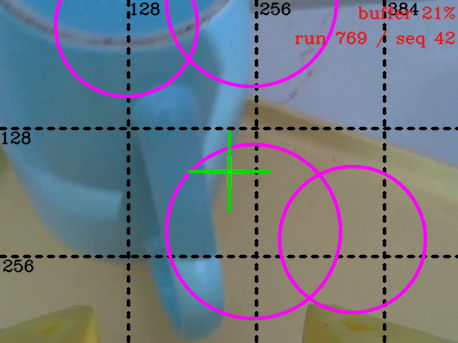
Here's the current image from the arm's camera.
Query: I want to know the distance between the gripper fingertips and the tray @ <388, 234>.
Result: Around 0.122 m
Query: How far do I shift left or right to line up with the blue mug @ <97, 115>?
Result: 0.022 m left
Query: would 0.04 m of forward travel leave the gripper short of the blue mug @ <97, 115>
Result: No
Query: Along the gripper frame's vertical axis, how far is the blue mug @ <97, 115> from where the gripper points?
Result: 0.043 m up
